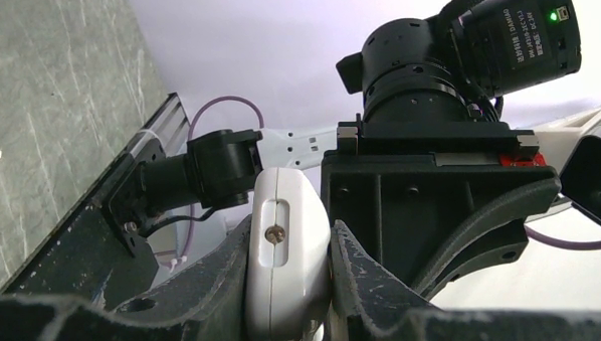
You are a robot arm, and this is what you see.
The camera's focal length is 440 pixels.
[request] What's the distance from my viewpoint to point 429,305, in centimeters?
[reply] around 8 centimeters
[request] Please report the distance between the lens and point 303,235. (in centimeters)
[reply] around 11 centimeters
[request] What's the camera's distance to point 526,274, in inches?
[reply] around 45 inches
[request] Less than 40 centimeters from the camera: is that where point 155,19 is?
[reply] no
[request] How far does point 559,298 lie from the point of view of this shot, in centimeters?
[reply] around 117 centimeters
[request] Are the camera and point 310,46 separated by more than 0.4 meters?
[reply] yes
